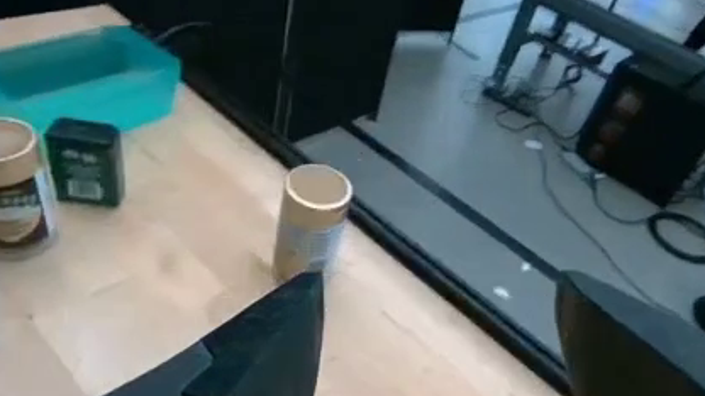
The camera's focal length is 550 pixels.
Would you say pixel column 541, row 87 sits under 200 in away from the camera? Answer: Yes
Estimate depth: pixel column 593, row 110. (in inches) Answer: 92.4
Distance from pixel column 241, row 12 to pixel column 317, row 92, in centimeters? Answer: 47.0
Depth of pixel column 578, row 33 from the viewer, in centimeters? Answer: 299.3
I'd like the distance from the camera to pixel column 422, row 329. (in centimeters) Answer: 51.7
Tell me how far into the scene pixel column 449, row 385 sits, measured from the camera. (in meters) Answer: 0.477
